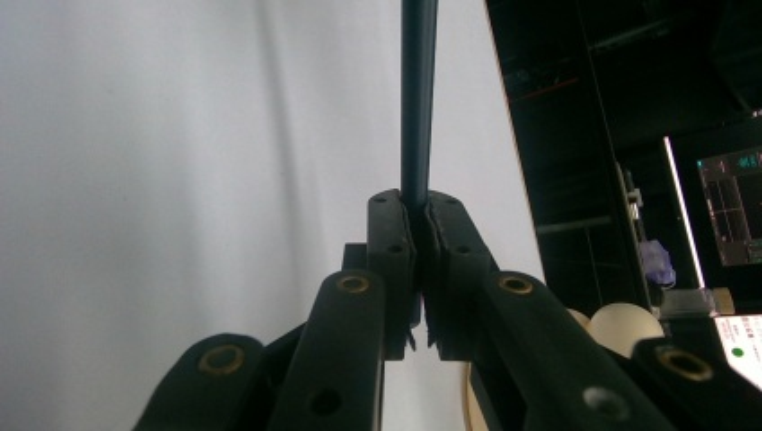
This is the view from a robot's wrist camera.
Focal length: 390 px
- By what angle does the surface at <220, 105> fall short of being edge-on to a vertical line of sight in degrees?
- 90°
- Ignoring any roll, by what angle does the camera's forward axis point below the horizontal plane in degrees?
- 34°
